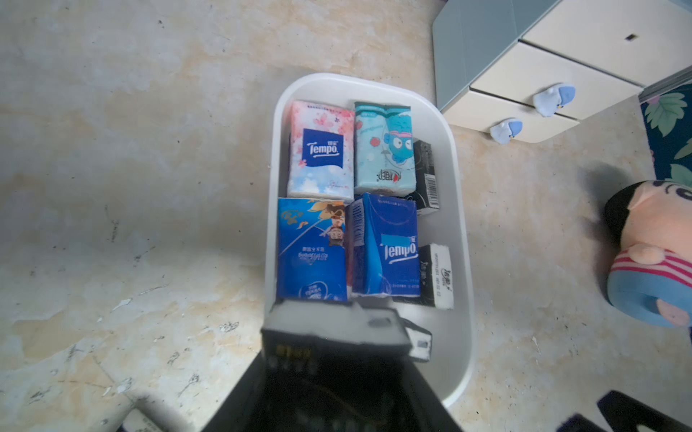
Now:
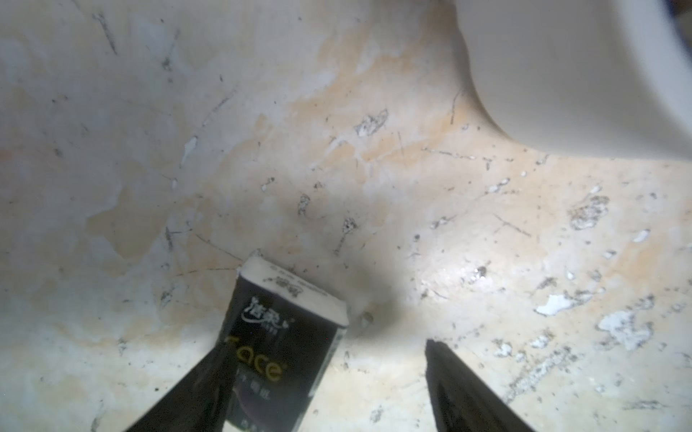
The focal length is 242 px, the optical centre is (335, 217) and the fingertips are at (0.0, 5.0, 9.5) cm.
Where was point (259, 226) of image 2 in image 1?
[139, 363]
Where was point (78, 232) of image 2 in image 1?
[5, 327]
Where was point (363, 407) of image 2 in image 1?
out of view
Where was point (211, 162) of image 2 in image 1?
[131, 315]
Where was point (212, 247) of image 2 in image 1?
[99, 368]
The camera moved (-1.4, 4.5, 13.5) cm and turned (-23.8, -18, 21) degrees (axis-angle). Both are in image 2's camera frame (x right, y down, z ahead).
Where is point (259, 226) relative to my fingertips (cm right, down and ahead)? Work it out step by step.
Same point in image 1: (139, 363)
Lens distortion: small, but non-square pixels can throw off triangulation
Depth by eye: about 11.1 cm
Right of the camera = (x - centre x) * depth / focal length = (259 - 335) * 11.1 / 242 = -3.5 cm
Down from the camera = (y - centre y) * depth / focal length = (226 - 217) * 11.1 / 242 = 0.4 cm
Offset = (right, down, depth) - fingertips = (-3.5, 0.4, 11.1) - (0.0, 5.0, 9.5) = (-3.5, -4.6, 1.6) cm
Would closing now pinch that exact spot? no
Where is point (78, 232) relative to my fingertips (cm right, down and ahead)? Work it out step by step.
Same point in image 1: (5, 327)
Lens distortion: small
With the camera's turn undone = (5, 327) rotated by (23.8, 18, -21) degrees = (207, 269)
Parallax in x = 207 - 78 = 129 px
Pixels from centre = 207 - 335 = -128 px
Depth = (focal length * move right - pixels from centre * move ahead) / parallax = (242 * (-1.4) - (-128) * 13.5) / 129 = (-338.8 - (-1728)) / 129 = 1389.2 / 129 = 10.8 cm
Right of the camera = (x - centre x) * depth / focal length = (78 - 335) * 10.8 / 242 = -11.5 cm
Down from the camera = (y - centre y) * depth / focal length = (232 - 217) * 10.8 / 242 = 0.7 cm
Offset = (right, down, depth) - fingertips = (-11.5, 0.7, 10.8) - (0.0, 5.0, 9.5) = (-11.5, -4.3, 1.3) cm
Would closing now pinch that exact spot? no
